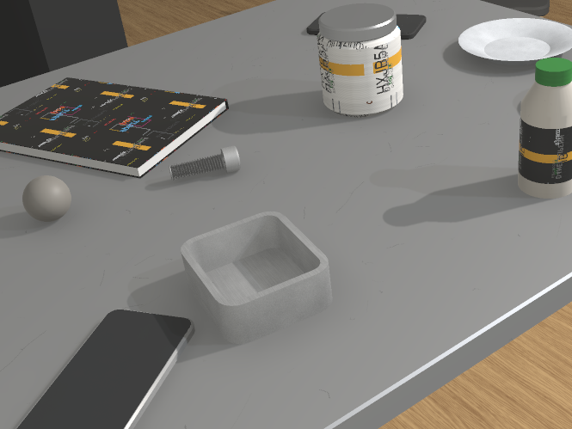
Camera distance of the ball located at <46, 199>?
approx. 0.737 metres
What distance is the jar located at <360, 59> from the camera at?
approx. 0.831 metres
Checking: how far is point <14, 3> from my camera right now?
approx. 2.017 metres
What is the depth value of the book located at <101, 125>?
approx. 0.900 metres
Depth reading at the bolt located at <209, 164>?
approx. 0.791 metres
